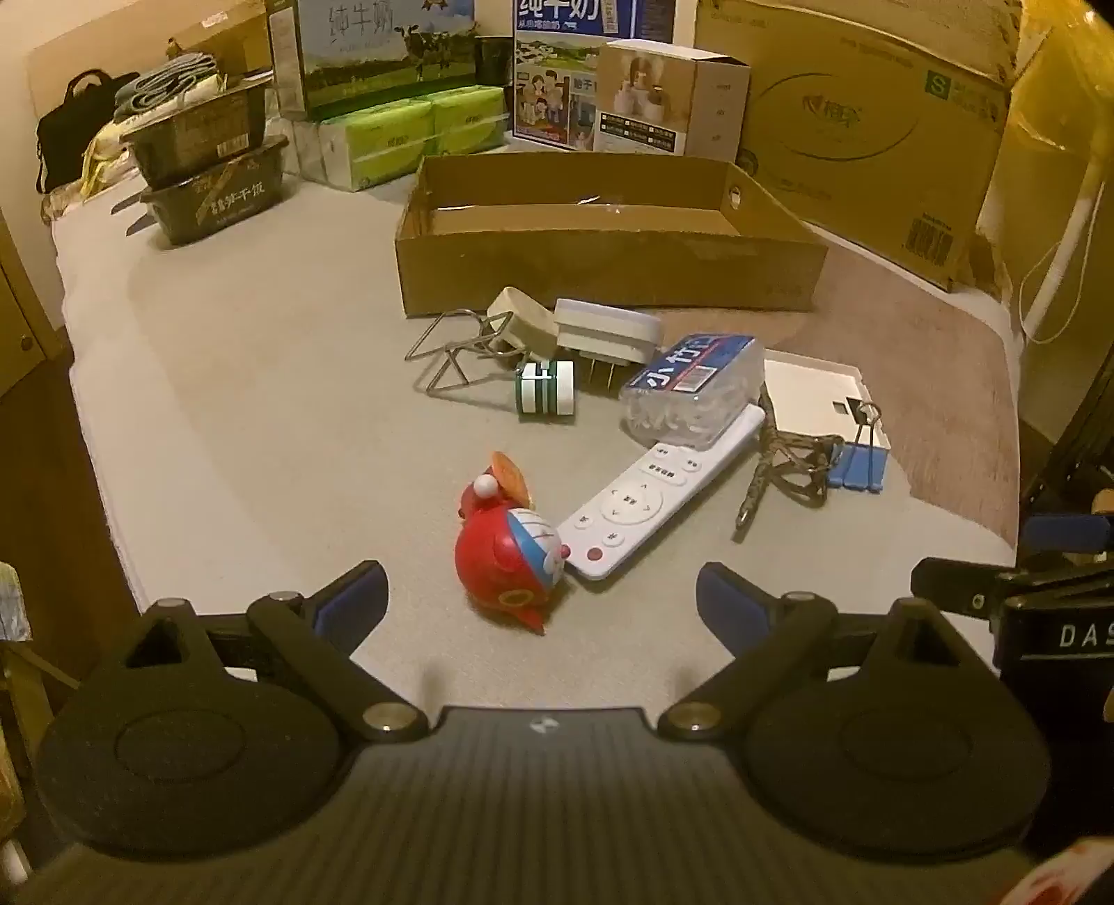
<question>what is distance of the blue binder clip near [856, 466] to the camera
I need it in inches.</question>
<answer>I'd say 10.6 inches.</answer>
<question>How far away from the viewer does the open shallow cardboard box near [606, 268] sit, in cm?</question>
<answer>I'd say 35.4 centimetres.</answer>
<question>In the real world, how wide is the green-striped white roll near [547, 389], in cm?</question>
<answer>Around 3.4 centimetres, I'd say.</answer>
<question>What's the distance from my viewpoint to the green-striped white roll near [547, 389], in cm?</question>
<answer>The depth is 28.6 centimetres.</answer>
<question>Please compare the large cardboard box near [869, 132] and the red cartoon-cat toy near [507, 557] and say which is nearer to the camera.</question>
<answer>Going with the red cartoon-cat toy.</answer>
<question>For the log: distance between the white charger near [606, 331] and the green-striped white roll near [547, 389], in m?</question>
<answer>About 0.047 metres.</answer>
